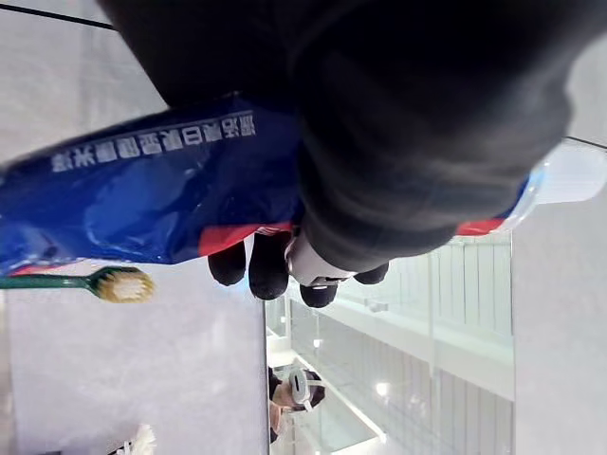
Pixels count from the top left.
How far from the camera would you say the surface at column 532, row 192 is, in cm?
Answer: Looks like 8.5 centimeters.
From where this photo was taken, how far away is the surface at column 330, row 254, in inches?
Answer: About 3.5 inches from the camera.
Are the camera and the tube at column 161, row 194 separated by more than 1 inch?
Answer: Yes.
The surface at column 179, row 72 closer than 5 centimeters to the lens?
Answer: No.
